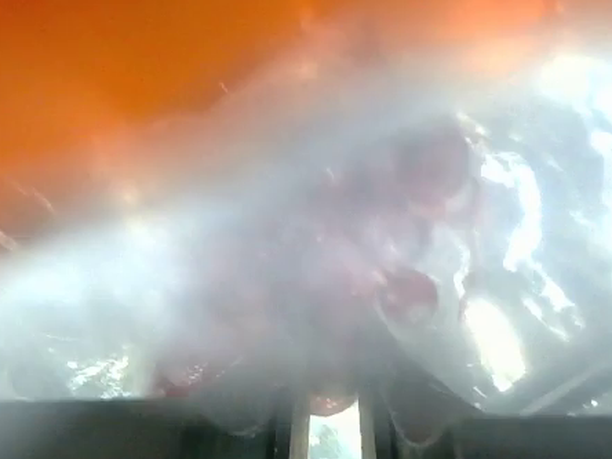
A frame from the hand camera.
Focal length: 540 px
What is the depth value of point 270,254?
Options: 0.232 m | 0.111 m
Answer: 0.232 m
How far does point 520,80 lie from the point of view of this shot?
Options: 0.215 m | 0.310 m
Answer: 0.215 m
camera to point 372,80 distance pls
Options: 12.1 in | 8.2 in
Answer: 8.2 in
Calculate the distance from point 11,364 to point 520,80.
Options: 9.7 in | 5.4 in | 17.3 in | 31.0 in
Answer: 9.7 in
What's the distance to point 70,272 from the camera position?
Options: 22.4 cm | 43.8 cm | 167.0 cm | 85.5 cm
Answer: 22.4 cm
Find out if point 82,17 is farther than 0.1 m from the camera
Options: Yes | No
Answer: Yes
